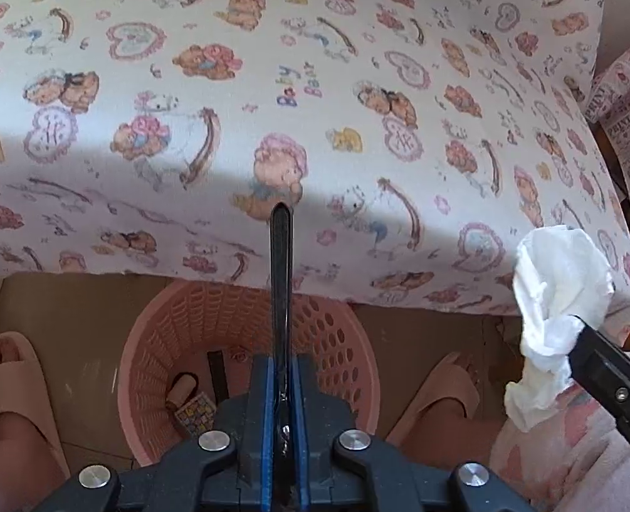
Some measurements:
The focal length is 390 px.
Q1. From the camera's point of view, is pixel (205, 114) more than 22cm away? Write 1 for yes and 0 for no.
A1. 0

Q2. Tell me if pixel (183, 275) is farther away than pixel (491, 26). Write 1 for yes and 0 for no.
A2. 0

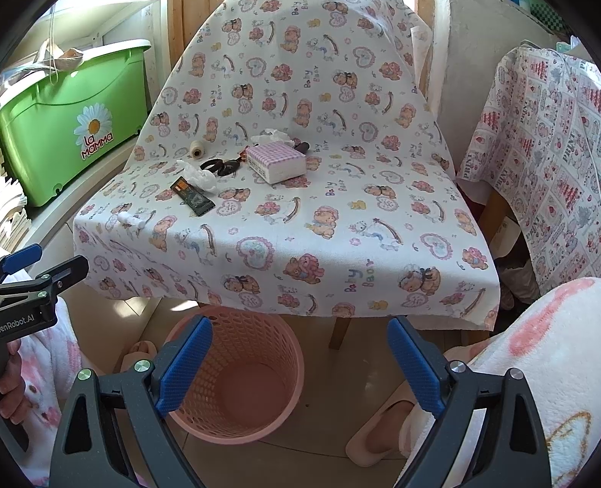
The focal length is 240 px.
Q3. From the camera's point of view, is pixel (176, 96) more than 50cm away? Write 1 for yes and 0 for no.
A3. 0

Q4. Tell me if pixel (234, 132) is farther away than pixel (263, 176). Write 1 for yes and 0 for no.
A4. 1

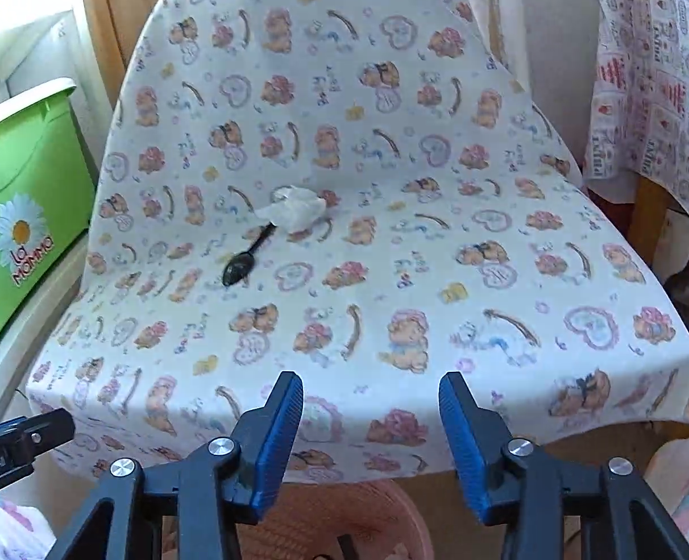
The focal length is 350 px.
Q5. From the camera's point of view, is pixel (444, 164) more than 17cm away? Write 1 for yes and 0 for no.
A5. 1

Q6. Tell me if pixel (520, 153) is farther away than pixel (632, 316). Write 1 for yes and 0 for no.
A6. 1

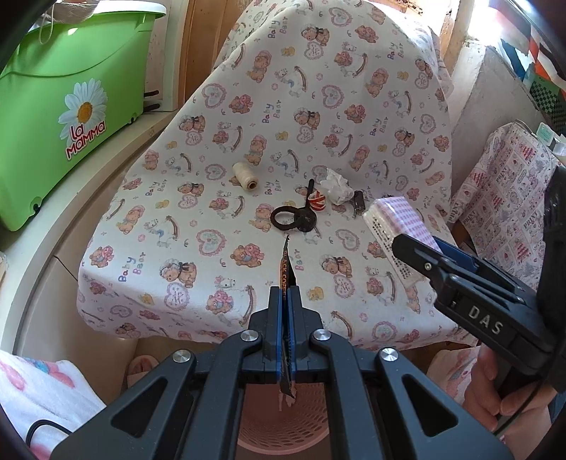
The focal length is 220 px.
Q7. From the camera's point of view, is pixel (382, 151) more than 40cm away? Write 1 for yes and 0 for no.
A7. 0

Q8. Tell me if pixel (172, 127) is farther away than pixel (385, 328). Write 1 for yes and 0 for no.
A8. 1

